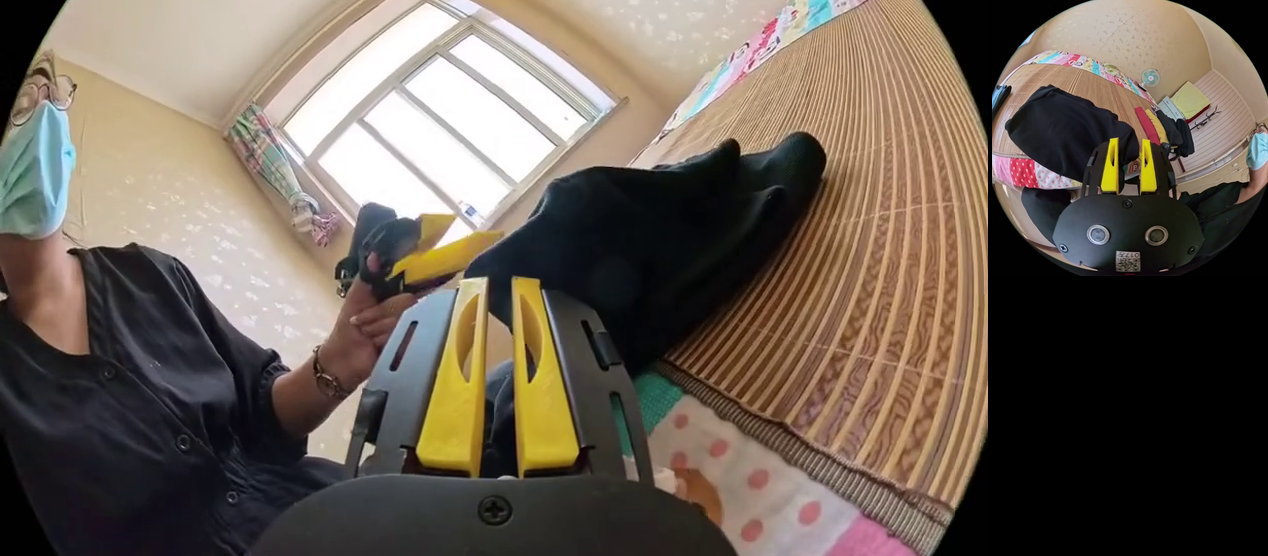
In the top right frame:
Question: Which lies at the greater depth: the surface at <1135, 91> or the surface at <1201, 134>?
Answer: surface at <1201, 134>

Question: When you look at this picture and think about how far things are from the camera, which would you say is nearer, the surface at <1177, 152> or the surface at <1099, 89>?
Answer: surface at <1099, 89>

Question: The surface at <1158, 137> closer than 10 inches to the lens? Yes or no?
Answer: no

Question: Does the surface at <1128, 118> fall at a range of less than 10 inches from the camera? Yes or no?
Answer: no

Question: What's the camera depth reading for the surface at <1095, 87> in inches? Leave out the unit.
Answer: 18.9

